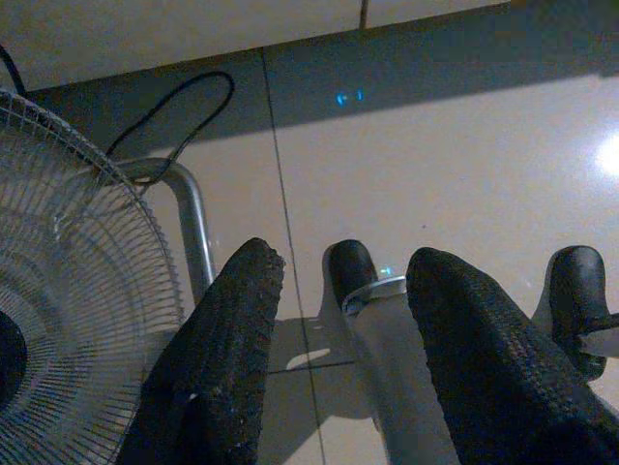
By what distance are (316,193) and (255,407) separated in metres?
0.556

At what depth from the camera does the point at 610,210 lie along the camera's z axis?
1.921ft

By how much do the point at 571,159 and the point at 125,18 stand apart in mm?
644

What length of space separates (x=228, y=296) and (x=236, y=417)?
0.022m

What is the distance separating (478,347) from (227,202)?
578 millimetres

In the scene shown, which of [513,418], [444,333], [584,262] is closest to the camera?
[513,418]

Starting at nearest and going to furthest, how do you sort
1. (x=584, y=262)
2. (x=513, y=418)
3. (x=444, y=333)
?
(x=513, y=418) → (x=444, y=333) → (x=584, y=262)

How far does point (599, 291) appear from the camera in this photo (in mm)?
566

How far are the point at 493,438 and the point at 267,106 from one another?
24.17 inches

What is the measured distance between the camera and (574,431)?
0.055m

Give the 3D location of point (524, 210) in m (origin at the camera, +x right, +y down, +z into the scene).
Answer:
(0.334, -0.035, 0.596)

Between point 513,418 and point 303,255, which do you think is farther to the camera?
point 303,255

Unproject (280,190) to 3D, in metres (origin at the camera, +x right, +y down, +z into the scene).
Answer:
(-0.047, -0.068, 0.622)

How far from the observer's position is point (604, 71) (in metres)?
0.593

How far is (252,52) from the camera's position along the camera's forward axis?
0.618 metres

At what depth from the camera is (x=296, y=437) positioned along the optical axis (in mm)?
630

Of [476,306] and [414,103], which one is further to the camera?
[414,103]

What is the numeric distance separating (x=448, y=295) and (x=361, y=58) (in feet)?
1.978

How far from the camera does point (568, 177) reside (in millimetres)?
591

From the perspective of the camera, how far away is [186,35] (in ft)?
1.601

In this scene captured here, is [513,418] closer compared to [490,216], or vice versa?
[513,418]

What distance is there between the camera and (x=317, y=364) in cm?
62.5

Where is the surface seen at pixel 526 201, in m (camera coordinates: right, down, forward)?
(0.337, -0.049, 0.596)
